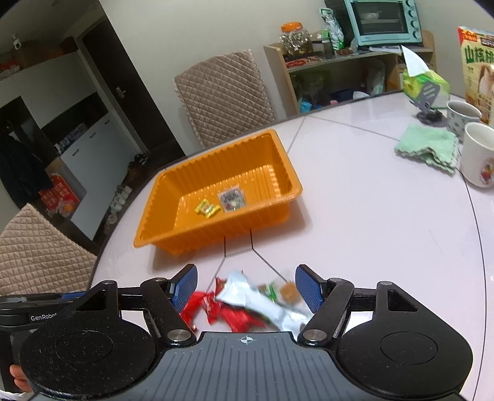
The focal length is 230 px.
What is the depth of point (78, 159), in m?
1.888
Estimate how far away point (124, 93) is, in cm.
248.6
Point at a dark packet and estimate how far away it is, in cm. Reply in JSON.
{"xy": [232, 200], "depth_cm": 39.6}
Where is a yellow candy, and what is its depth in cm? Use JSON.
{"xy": [207, 209], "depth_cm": 42.3}
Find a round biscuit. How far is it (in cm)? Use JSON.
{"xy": [289, 291], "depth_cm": 25.6}
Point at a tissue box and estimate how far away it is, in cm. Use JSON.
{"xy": [424, 83], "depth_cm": 35.7}
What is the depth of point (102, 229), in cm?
205.8
